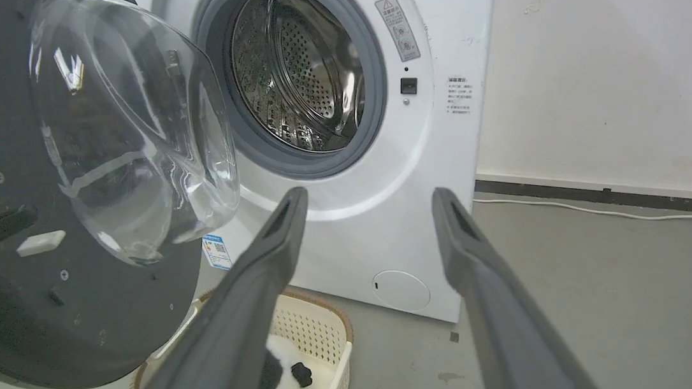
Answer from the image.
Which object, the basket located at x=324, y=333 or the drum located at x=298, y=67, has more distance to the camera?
The drum
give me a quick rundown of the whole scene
A white front-loading washing machine stands on a grey floor with its round door swung open to the left, showing the metal drum. A cream basket with a tan rim sits on the floor below, with some black and white items inside. Two grey gripper fingers reach in from the bottom, and there's a plain light wall and a thin white cable along its base on the right.
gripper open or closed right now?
The gripper is open, with a wide gap between its two fingers.
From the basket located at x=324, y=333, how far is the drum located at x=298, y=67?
660 mm
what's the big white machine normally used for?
Washing clothes
